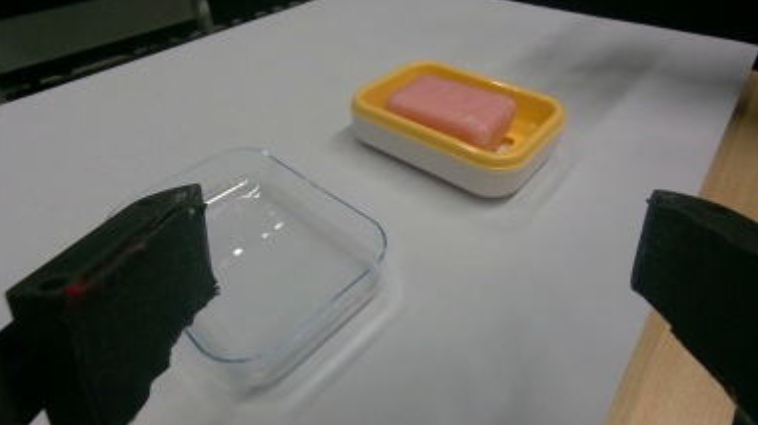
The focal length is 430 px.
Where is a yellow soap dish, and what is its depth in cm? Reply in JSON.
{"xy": [491, 172], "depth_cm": 24.9}
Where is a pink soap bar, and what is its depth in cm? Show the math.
Pixel: (461, 110)
Endpoints: (399, 90), (509, 127)
Size in pixels = sqrt((509 - 399)**2 + (127 - 90)**2) = 116 px
True size ~ 7.7 cm
Distance = focal length * true size / size in pixels = 430 * 7.7 / 116 = 28.5 cm
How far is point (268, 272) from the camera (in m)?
0.228
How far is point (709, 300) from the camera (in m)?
0.073
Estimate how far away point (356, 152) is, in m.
0.314
